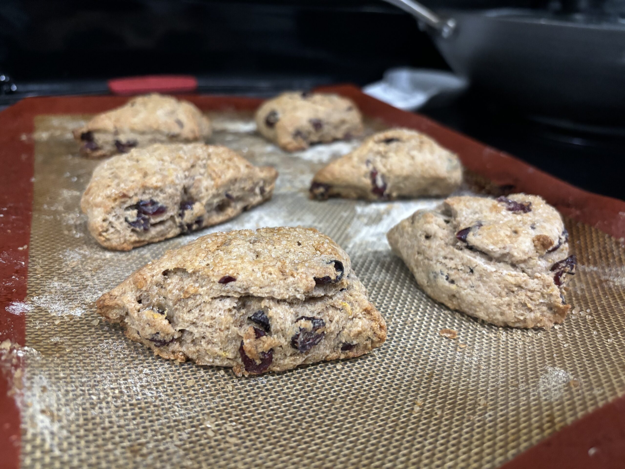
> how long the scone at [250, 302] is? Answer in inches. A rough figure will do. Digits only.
4
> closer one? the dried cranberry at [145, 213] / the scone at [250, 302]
scone
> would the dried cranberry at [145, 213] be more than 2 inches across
nope
